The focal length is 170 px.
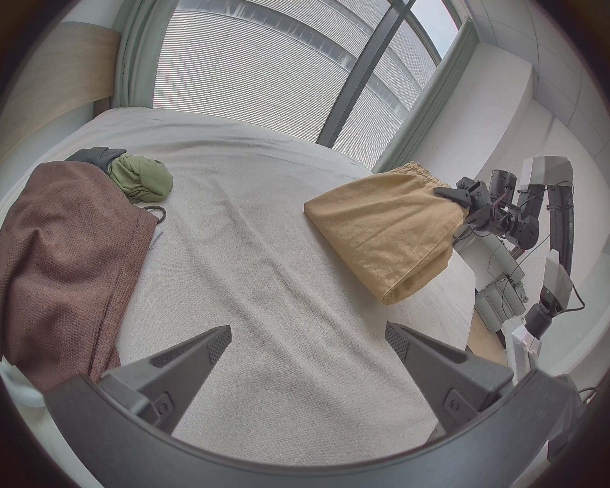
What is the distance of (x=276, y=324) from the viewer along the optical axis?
0.17 meters

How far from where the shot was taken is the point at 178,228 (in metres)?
0.20

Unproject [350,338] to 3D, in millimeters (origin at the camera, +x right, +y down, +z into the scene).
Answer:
(59, 122, 191)

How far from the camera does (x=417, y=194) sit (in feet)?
0.75

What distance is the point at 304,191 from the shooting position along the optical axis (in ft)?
1.40

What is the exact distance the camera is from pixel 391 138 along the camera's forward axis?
1511mm

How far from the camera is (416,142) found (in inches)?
58.38

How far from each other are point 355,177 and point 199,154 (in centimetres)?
73.3

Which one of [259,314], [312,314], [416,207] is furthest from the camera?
[416,207]

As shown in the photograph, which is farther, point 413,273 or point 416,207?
point 416,207

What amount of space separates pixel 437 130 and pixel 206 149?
2.32m

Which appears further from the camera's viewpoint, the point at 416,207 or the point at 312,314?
the point at 416,207

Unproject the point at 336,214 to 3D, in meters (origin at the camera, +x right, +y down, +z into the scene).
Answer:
(0.057, -0.053, 0.291)

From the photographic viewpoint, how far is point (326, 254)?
0.29 metres

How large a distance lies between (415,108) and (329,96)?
97.9 cm

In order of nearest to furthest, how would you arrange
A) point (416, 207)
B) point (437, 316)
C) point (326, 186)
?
point (416, 207) < point (437, 316) < point (326, 186)

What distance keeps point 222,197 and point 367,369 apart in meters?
0.35

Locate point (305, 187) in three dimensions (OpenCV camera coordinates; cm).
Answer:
(0.2, -15.6, 44.5)

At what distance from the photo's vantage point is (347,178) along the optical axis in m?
0.72

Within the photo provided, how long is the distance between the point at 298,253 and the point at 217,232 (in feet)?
0.42

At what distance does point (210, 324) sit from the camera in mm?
140

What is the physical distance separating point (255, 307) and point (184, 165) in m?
0.34
